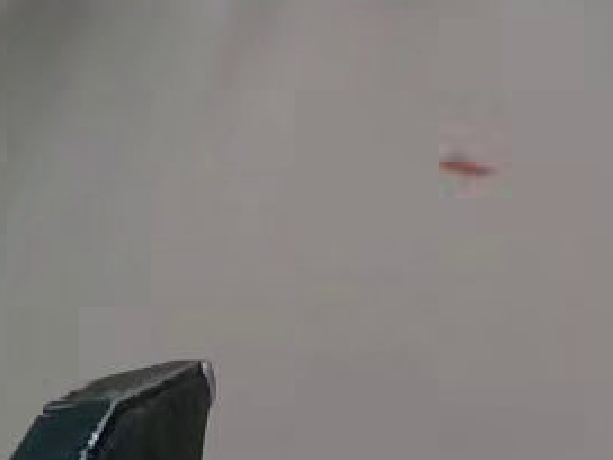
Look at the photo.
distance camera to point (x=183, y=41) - 342 millimeters.
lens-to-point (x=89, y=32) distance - 353 millimeters.
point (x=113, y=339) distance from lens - 245 millimeters.
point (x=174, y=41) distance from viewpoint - 343 millimeters.
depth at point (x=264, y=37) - 338 millimeters.
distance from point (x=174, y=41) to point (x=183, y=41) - 3 millimeters.
